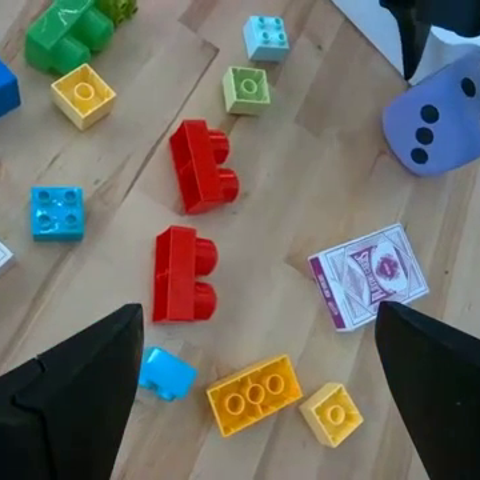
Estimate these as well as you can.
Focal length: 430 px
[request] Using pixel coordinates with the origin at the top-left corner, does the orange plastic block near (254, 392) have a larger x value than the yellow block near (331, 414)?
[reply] no
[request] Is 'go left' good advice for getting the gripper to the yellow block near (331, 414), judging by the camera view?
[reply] no
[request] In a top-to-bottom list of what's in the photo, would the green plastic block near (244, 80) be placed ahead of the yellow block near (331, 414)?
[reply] yes
